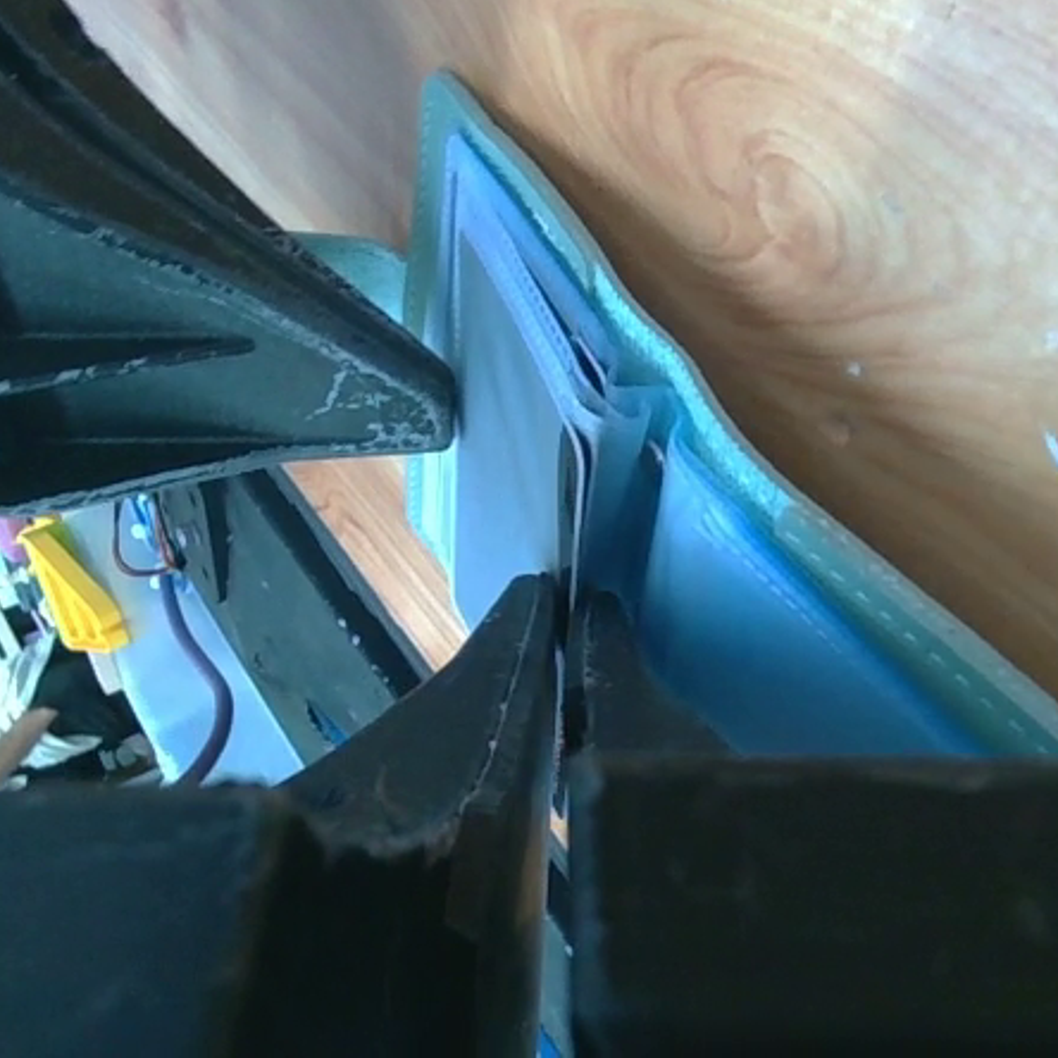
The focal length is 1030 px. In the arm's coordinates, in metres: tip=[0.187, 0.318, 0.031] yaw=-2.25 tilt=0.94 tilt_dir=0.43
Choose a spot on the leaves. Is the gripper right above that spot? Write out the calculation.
Leaves: pixel (575, 487)
Going straight down, the gripper lands at: (661, 559)
Gap right in the image ≈ 0.006 m (measured parallel to the ground, though from here the point appears left of the landing spot)
Gap up in the image ≈ 0.023 m
Image right, in the arm's axes = (cos(yaw), sin(yaw)) = (cos(-2.25), sin(-2.25)) = (-0.628, -0.778)
Image up, in the arm's axes = (-sin(yaw), cos(yaw)) = (0.778, -0.628)
Move = gap right × image right + gap up × image up = 0.006 × (-0.628, -0.778) + 0.023 × (0.778, -0.628) = (0.014, -0.019) m
New position = tip + move = (0.187, 0.318) + (0.014, -0.019) = (0.201, 0.299) m
Length of the move = √(0.014² + (-0.019)²) = 0.024 m
Lined up (within 0.02 m)? 0.024 ≥ 0.02, so no
